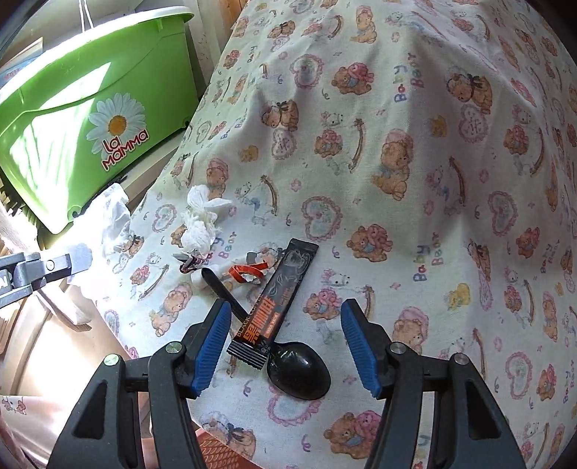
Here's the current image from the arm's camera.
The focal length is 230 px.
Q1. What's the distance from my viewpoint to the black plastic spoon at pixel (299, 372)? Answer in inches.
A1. around 4.3 inches

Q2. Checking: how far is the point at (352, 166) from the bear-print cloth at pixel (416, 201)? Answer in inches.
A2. around 2.2 inches

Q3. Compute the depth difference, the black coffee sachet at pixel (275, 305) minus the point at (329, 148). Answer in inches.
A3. around -1.6 inches

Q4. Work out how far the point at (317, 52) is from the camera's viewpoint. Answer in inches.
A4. around 6.0 inches

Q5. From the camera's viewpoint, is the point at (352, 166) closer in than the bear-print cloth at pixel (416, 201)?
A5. nope

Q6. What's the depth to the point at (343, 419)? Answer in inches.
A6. around 3.6 inches

